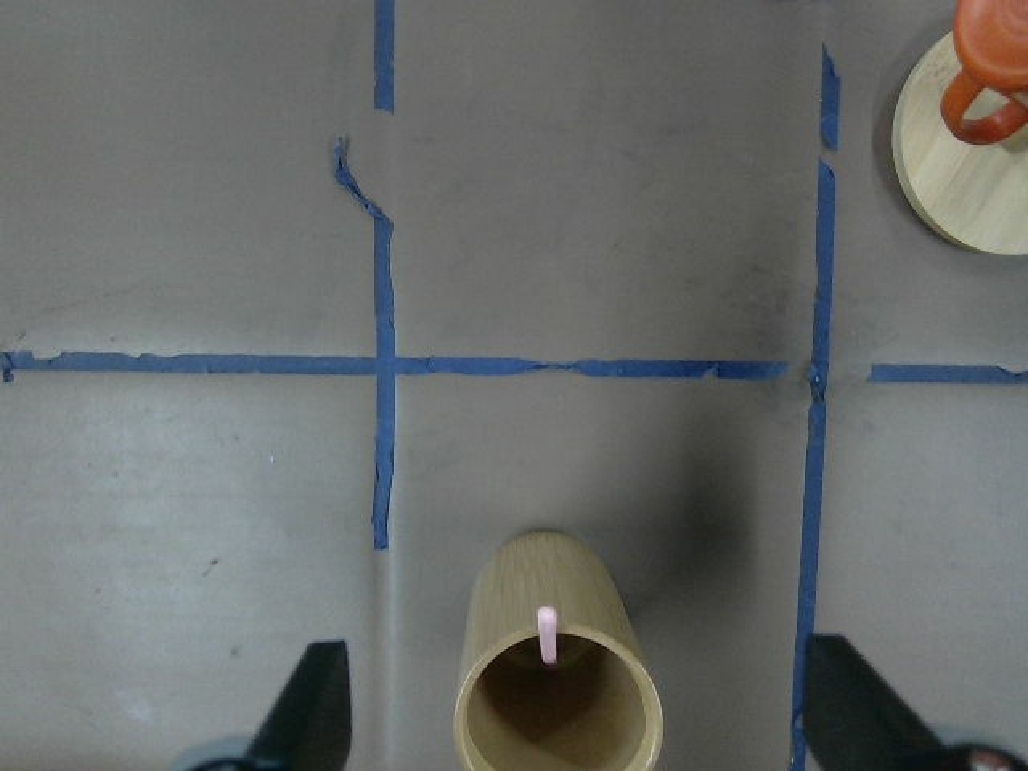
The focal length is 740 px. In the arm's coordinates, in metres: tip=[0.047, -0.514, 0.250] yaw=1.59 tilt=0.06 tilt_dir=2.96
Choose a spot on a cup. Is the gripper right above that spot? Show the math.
Cup: pixel (990, 28)
Spot straight below the gripper: (535, 478)
Error right in the picture ≈ 0.158 m
Error up in the picture ≈ 0.179 m
Picture right, in the arm's axes = (cos(yaw), sin(yaw)) = (cos(1.59), sin(1.59)) = (-0.019, 1.000)
Picture up, in the arm's axes = (-sin(yaw), cos(yaw)) = (-1.000, -0.019)
Move = error right × picture right + error up × picture up = 0.158 × (-0.019, 1.000) + 0.179 × (-1.000, -0.019) = (-0.182, 0.155) m
Target = tip + move = (0.047, -0.514) + (-0.182, 0.155) = (-0.135, -0.359) m
Length of the move = √((-0.182)² + 0.155²) = 0.239 m
Lined up (within 0.02 m)? 0.239 ≥ 0.02, so no
